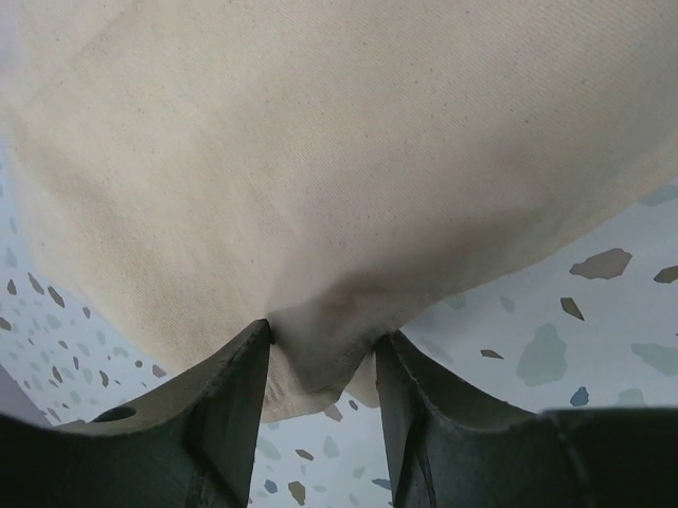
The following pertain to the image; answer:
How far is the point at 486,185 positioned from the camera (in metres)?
0.117

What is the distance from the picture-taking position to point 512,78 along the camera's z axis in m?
0.105

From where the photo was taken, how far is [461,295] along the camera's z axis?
189 mm

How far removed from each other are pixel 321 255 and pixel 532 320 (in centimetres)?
10.6

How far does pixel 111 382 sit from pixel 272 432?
16.4 centimetres

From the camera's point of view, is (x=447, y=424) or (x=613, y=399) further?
(x=613, y=399)

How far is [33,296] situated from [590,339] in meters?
0.407

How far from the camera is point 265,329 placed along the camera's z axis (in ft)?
0.446

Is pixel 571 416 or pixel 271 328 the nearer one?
pixel 571 416

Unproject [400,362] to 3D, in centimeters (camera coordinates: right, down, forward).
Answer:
(1.4, 2.6, 10.2)

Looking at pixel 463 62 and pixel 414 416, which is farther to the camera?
pixel 463 62

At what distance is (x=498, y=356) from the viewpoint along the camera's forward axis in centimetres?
19.4

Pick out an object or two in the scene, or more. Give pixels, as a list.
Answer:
- tan cloth (319, 159)

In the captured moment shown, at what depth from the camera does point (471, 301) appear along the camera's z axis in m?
0.188

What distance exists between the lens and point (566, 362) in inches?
7.15

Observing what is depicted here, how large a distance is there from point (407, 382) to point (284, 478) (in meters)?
0.259

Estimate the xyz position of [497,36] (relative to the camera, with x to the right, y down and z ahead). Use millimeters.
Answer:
(38, -56, 103)

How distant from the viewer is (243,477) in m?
0.104
